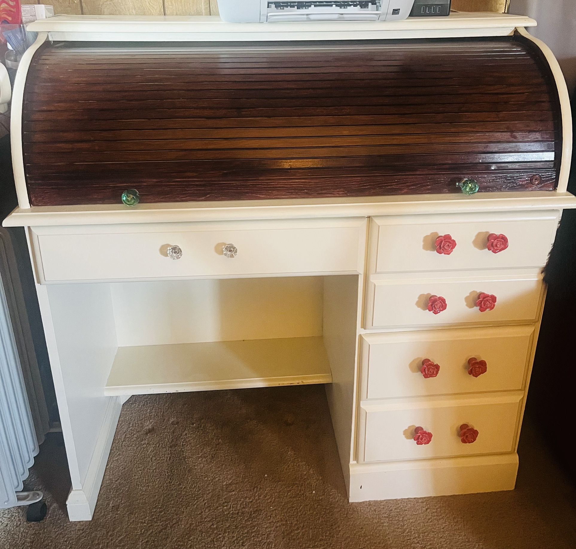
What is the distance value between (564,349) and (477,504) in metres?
0.49

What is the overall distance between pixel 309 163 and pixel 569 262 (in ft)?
2.41

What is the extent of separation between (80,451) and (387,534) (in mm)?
797

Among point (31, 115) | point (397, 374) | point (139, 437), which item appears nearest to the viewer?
point (31, 115)

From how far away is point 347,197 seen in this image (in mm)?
1142

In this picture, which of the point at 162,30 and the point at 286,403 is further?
the point at 286,403

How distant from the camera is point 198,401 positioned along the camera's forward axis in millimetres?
1852

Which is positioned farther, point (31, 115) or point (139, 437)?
point (139, 437)

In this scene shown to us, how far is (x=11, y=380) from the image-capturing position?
133 centimetres

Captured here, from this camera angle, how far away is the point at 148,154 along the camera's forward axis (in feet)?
3.63

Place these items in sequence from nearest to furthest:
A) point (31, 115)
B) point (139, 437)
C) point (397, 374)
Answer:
point (31, 115) < point (397, 374) < point (139, 437)

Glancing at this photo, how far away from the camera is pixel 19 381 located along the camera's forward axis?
1370mm

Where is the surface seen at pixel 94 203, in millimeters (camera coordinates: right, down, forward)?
(-394, -144, 1118)

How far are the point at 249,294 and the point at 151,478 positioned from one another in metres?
0.62

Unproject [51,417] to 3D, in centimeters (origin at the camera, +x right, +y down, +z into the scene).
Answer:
(-72, 43, 167)

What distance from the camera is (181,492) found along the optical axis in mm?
1493

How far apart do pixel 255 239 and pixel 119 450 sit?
2.92 ft

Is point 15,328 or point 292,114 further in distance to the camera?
point 15,328

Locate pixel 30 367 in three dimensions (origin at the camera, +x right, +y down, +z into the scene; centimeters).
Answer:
(-68, 25, 146)

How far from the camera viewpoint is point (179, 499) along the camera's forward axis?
147 cm

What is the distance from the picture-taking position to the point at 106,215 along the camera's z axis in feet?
3.56

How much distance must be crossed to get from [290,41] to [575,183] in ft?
2.63

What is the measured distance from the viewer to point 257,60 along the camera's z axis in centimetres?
123
